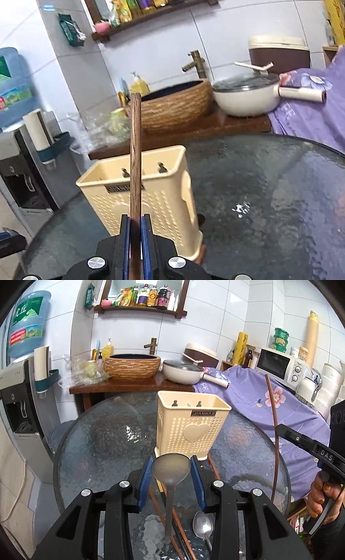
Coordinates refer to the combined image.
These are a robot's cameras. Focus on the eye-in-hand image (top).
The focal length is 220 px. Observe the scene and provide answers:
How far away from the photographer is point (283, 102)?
0.71m

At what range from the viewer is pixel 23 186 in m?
0.88

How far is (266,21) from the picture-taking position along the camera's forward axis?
0.95m

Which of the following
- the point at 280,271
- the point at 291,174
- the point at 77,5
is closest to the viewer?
the point at 280,271

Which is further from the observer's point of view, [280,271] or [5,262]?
[5,262]

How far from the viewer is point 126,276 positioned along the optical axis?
0.07 m

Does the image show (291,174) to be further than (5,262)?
No

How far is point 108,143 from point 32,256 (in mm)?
656

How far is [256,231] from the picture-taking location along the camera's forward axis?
30.0 cm

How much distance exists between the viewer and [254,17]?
0.96 meters

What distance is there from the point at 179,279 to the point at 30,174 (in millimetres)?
967

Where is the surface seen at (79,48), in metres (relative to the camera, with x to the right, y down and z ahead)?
(-0.477, -0.510, 1.014)

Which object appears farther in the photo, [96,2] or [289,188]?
[96,2]

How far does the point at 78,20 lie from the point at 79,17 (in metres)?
0.02

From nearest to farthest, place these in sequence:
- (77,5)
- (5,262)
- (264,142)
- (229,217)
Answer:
(229,217), (264,142), (5,262), (77,5)

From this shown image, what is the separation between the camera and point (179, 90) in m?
1.13

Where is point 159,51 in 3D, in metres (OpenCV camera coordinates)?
(-0.058, -0.504, 1.144)

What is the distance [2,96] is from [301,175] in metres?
1.12

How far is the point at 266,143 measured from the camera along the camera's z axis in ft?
1.84

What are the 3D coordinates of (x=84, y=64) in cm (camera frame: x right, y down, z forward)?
(-45.4, -42.4, 104.4)

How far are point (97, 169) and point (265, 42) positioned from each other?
873 millimetres

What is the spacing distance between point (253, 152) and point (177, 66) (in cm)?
78.2

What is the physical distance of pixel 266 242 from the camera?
0.892 feet
